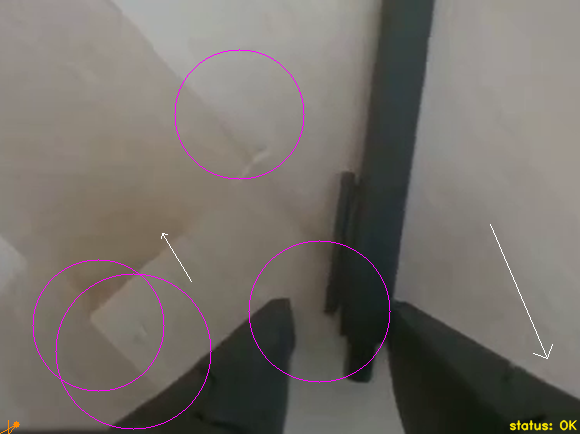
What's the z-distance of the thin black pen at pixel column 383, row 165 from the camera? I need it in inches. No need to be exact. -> About 4 inches.
